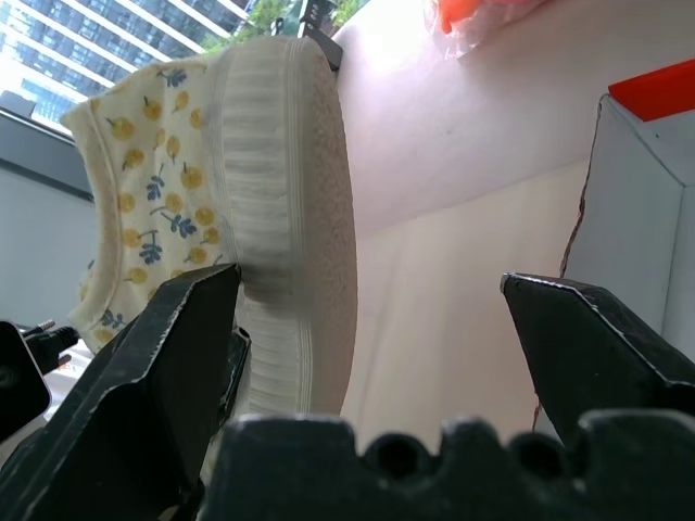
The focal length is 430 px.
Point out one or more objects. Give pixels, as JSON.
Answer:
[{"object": "white inner wall", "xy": [630, 227]}]

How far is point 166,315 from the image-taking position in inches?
2.68

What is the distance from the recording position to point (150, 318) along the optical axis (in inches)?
2.67

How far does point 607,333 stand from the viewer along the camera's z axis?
6.8 cm

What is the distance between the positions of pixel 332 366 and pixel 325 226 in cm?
4.1

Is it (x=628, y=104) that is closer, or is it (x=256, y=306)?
(x=256, y=306)

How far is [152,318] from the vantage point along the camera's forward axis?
68 millimetres

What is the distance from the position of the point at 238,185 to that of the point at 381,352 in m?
0.229

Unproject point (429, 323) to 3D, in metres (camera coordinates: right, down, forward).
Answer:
(0.057, 0.042, 0.283)

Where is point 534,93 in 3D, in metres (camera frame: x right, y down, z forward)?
(0.124, -0.108, 0.275)

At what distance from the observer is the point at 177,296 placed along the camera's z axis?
0.073 meters

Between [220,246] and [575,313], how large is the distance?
3.48 inches

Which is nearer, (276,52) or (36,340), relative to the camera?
(276,52)

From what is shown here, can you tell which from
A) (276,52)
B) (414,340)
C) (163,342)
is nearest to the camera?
(163,342)

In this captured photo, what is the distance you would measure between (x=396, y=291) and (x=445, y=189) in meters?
0.083

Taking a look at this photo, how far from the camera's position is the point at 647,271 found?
16.9 centimetres

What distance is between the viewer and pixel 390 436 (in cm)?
5.3

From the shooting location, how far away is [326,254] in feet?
0.360
